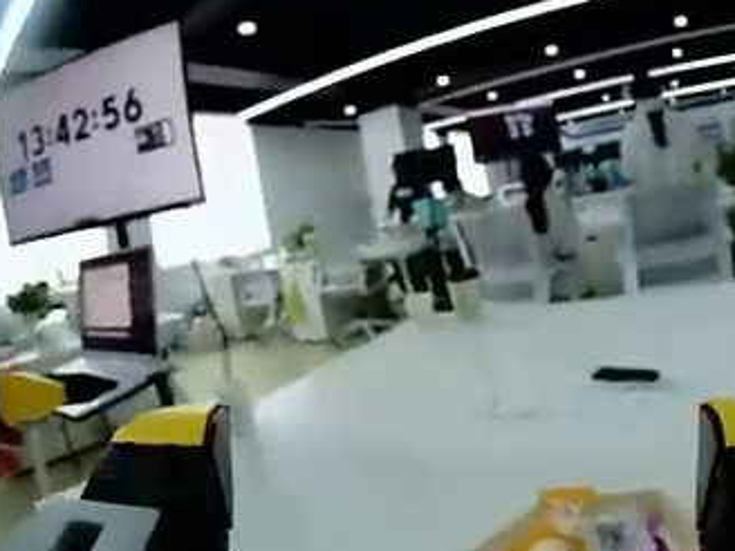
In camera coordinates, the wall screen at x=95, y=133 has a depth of 83.1 centimeters.
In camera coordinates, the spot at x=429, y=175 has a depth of 432.6 centimeters.
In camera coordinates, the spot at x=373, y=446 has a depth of 68.9 centimeters.
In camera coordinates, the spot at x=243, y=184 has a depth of 568.4 centimeters.
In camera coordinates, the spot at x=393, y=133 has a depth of 559.2 centimeters.
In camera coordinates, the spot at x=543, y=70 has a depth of 466.4 centimeters.
